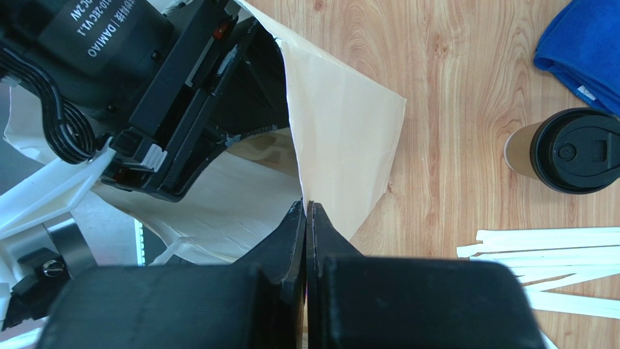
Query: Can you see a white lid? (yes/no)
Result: No
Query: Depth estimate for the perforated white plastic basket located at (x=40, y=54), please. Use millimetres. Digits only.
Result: Not found
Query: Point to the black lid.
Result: (x=575, y=150)
